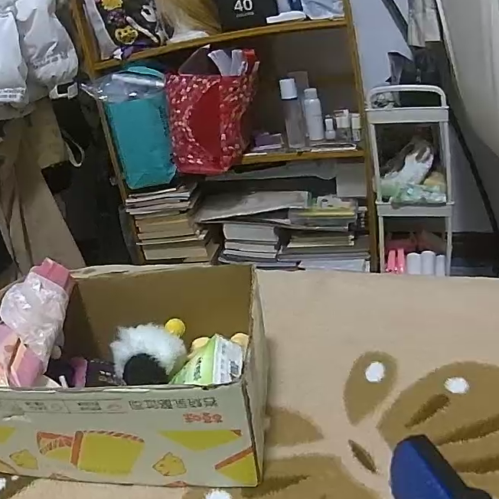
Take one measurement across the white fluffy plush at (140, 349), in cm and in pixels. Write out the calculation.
Real size ≈ 5.8 cm
Edges: (111, 351), (185, 348)
Size in pixels = √((185 − 111)² + (351 − 348)²) = 74 px
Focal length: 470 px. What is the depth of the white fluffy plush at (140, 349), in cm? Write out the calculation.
Distance from the camera = focal length × real size ÷ size in pixels = 470 × 5.8 ÷ 74 = 36.8 cm
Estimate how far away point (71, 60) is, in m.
1.067
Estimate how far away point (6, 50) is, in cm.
89.9
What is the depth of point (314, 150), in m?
1.094
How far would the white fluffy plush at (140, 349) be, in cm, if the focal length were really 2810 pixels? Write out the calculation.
Distance from the camera = focal length × real size ÷ size in pixels = 2810 × 5.8 ÷ 74 = 220.2 cm
